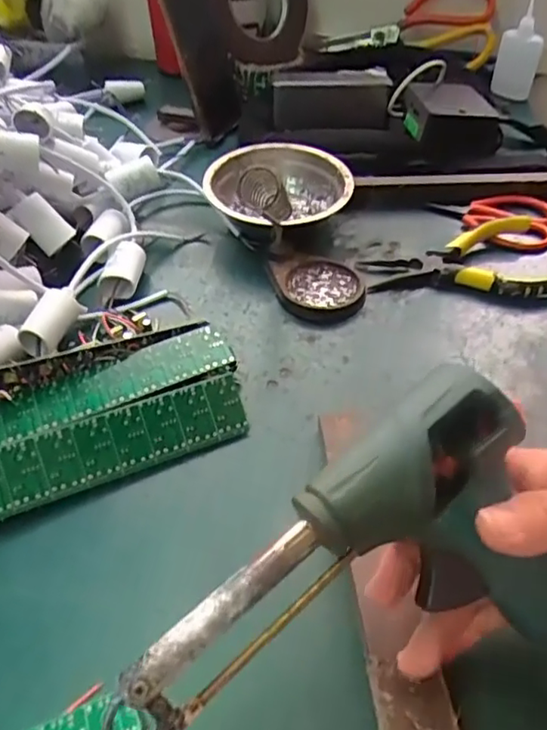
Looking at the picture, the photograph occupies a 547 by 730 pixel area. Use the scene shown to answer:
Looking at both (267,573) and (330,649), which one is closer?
(267,573)

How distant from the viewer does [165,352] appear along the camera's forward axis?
0.38 m

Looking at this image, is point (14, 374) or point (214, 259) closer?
point (14, 374)

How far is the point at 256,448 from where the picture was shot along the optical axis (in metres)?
0.37

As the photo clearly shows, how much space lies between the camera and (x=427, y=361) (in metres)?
0.41

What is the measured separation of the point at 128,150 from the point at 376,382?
13.65 inches

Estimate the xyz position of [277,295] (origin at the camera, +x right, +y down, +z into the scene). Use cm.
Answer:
(0.3, -5.4, 45.8)

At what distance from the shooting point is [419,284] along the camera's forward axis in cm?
45.8

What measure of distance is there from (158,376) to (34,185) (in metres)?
0.21

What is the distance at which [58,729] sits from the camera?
24.9 cm

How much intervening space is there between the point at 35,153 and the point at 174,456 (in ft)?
0.86

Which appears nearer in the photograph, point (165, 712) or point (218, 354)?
point (165, 712)

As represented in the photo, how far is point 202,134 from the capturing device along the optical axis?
1.995 ft

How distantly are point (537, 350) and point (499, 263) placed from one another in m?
0.10

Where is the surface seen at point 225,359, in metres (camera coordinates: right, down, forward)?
(-0.031, -0.004, 0.374)

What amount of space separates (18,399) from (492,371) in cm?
31.1

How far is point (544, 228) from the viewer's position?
48.8cm

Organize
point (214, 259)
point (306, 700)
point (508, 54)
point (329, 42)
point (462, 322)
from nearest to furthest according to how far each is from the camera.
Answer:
1. point (306, 700)
2. point (462, 322)
3. point (214, 259)
4. point (508, 54)
5. point (329, 42)

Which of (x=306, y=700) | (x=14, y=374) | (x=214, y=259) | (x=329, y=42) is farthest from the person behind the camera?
(x=329, y=42)

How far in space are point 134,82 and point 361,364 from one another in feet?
1.55

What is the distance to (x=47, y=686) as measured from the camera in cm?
28.1

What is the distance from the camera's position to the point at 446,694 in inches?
9.53

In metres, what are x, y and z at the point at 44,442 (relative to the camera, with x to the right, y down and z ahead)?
(-0.133, 0.045, 0.338)
